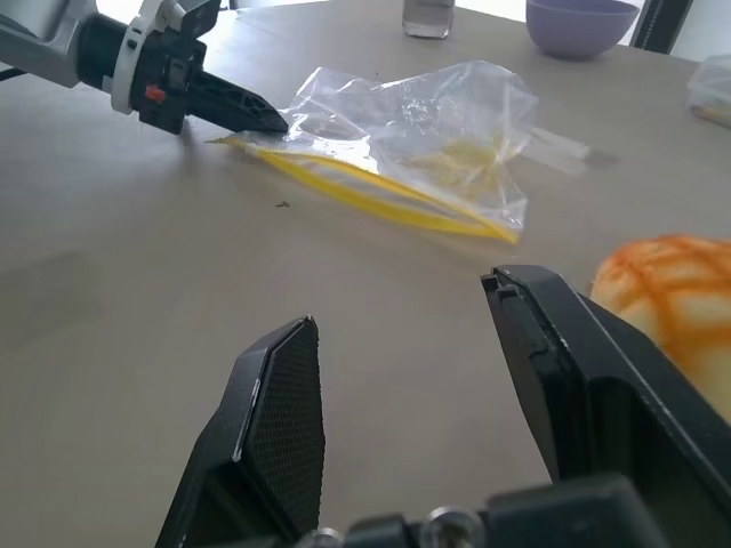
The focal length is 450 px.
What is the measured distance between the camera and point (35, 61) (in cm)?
28.7

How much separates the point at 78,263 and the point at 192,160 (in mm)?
111

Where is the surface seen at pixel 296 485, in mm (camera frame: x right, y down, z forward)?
(-11, 35, 74)

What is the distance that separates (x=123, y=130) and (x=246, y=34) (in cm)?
31.2

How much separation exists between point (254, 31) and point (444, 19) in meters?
0.25

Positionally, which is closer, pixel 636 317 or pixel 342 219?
pixel 636 317

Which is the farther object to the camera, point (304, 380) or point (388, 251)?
point (388, 251)

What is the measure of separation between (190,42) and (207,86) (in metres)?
0.03

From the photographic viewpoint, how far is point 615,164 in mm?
326

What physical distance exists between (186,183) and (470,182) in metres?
0.17

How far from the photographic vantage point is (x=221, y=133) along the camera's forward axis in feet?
1.10

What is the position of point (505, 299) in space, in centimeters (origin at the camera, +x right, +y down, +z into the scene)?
(2.6, 0.5, 8.0)

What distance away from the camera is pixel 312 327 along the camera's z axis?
0.11 m

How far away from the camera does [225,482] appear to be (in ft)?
0.20

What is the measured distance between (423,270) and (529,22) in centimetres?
49.9

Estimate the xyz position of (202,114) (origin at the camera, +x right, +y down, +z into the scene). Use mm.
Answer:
(-111, -112, 316)

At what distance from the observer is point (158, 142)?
1.019ft

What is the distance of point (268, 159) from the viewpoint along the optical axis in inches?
12.20

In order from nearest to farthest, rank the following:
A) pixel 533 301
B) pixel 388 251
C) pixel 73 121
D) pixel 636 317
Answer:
pixel 533 301 < pixel 636 317 < pixel 388 251 < pixel 73 121

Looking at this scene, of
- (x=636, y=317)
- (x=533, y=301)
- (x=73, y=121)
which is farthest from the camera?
(x=73, y=121)

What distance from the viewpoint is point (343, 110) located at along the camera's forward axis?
0.34 meters

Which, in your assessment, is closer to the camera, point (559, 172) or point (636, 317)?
point (636, 317)

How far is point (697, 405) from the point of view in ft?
0.19
